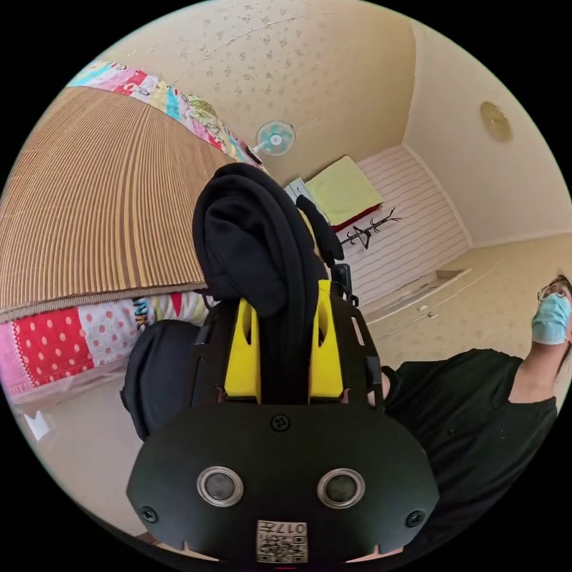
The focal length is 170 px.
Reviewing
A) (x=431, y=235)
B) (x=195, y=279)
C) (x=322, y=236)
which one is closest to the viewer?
(x=195, y=279)

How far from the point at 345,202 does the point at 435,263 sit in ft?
5.884

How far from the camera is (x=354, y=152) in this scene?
2.019 m

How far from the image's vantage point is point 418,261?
2.241 metres

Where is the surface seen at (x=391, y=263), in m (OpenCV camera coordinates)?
(1.655, -0.473, 2.412)

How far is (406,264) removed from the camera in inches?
91.40

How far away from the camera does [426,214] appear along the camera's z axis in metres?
2.049

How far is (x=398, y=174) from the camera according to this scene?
81.50 inches

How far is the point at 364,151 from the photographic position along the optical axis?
2020 millimetres

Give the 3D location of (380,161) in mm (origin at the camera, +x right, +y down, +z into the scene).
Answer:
(1578, -2254, 2118)

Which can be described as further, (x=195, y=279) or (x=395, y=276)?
(x=395, y=276)

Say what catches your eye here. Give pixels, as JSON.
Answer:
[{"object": "bamboo mat", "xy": [90, 208]}, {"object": "fan", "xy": [274, 137]}]

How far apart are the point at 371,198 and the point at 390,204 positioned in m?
0.475

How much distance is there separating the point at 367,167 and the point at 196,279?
3.236m

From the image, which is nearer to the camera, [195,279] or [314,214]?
[195,279]

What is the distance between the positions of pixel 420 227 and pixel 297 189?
208.3cm

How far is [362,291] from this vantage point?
2674mm

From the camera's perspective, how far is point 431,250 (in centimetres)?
212.9
